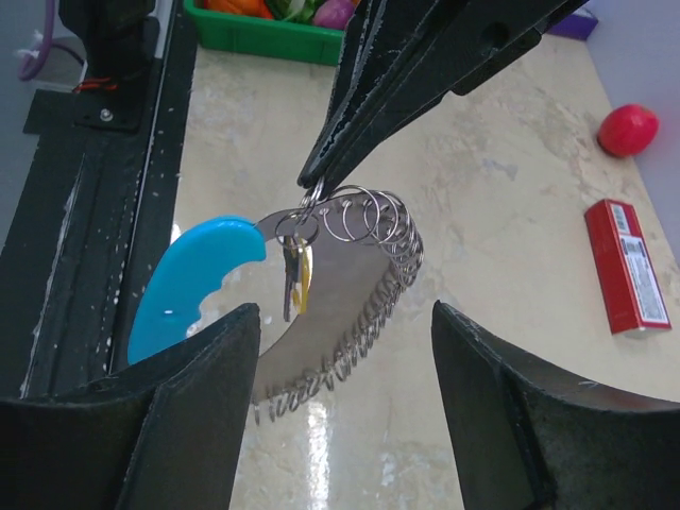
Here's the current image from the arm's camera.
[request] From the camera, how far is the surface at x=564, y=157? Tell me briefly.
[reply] Roughly 0.654 m.
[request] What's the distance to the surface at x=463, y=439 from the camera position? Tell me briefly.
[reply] Looks like 0.109 m.
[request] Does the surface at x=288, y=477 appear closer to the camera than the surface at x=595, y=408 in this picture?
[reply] Nope
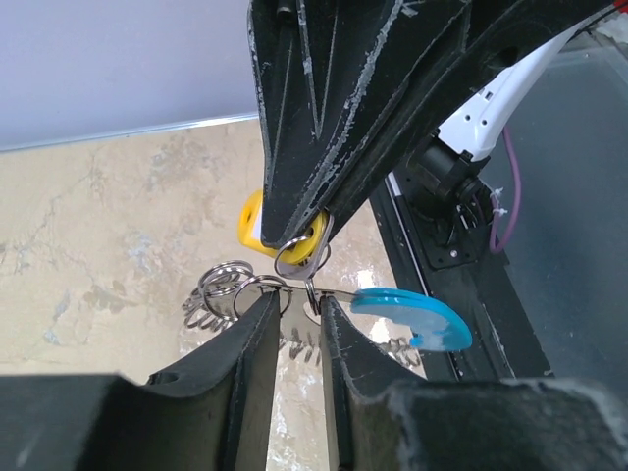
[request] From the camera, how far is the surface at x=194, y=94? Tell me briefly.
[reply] Roughly 0.660 m.
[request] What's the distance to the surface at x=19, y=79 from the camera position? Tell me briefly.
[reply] Looks like 0.580 m.
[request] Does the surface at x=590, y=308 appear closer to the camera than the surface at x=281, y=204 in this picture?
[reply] Nope
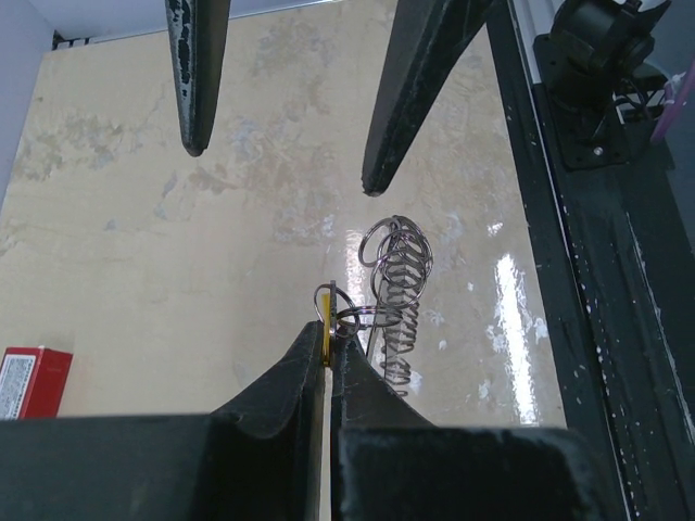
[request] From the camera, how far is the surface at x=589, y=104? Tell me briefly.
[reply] Roughly 0.484 m.
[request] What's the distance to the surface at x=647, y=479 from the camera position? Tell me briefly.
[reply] Looks like 0.373 m.
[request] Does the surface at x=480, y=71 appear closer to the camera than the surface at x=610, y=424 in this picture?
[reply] Nope
